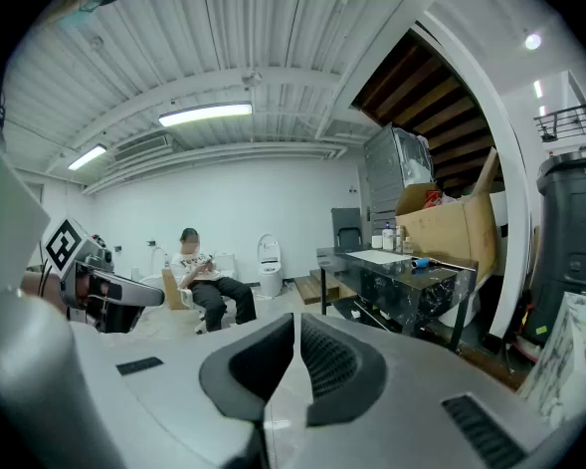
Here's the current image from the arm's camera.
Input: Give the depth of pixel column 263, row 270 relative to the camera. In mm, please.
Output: 2546 millimeters
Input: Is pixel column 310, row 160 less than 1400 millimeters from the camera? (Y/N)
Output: N
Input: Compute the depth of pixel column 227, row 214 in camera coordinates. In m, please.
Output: 2.845 meters
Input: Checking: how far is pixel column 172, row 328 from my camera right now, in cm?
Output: 148.0 centimeters
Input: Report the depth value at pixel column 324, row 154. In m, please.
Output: 3.072 meters
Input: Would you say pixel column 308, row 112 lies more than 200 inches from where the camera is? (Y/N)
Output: N
